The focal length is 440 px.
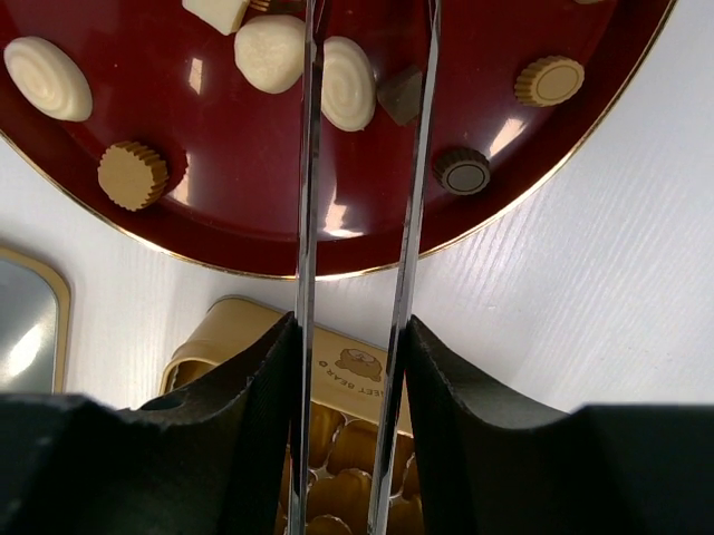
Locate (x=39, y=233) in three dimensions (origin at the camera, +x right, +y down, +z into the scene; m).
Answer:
(-0.179, -0.019, 0.242)

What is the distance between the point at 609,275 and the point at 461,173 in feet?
0.34

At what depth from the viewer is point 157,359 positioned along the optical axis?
0.27m

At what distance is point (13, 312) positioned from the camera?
26.4 cm

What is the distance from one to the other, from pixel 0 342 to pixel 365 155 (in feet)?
0.86

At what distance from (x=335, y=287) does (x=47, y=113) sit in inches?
6.29

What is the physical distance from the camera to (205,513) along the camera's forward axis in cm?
6.1

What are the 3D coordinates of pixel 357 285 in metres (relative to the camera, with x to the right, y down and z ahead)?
(-0.001, 0.010, 0.239)

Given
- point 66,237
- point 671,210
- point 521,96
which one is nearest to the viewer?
point 521,96

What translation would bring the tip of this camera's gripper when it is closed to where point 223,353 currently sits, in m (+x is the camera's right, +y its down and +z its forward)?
(-0.060, 0.022, 0.052)

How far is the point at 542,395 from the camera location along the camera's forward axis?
26.1cm

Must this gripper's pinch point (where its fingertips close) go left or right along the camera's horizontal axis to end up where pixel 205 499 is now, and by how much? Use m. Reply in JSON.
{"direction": "left", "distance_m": 0.018}

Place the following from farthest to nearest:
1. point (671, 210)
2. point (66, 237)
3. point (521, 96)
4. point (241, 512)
point (66, 237) → point (671, 210) → point (521, 96) → point (241, 512)

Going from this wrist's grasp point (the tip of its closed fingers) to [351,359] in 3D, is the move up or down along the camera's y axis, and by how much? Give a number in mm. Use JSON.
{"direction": "down", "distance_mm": 32}

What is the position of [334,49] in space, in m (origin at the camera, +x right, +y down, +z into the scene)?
(-0.010, -0.089, 0.178)

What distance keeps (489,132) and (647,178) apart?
7.9 centimetres

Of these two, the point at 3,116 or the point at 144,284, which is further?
the point at 144,284

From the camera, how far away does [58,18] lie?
0.19 m

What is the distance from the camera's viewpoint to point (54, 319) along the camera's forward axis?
0.862 feet

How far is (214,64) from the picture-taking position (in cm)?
19.4

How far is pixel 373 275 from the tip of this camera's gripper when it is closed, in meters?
0.09

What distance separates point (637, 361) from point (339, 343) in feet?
0.55

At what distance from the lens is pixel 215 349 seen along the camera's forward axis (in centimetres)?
20.2

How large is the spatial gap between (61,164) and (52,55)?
0.155ft

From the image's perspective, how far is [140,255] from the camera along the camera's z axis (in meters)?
0.24

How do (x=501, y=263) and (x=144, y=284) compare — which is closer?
(x=501, y=263)

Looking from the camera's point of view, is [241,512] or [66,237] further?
[66,237]
